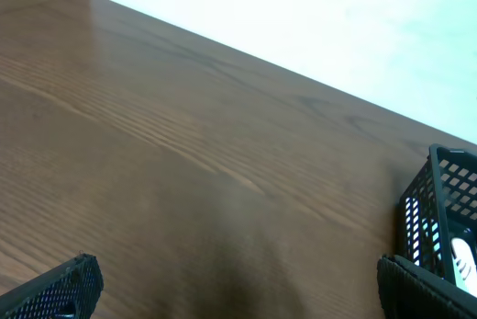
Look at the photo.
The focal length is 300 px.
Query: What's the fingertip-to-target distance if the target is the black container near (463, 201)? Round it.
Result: 39cm, roughly.
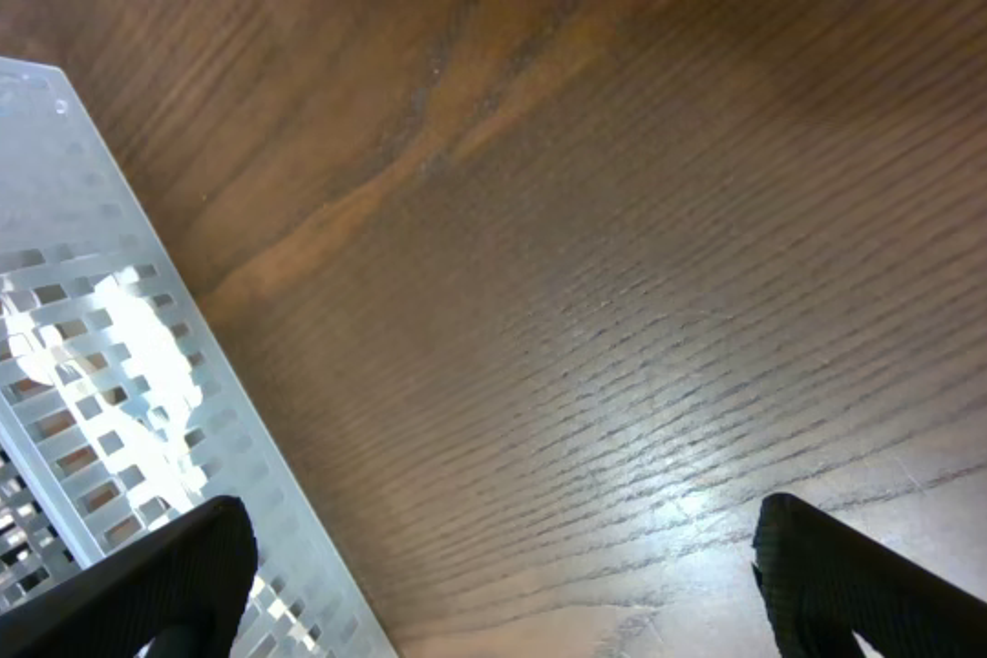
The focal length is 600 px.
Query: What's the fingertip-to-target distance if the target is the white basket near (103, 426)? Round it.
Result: 17cm, roughly.
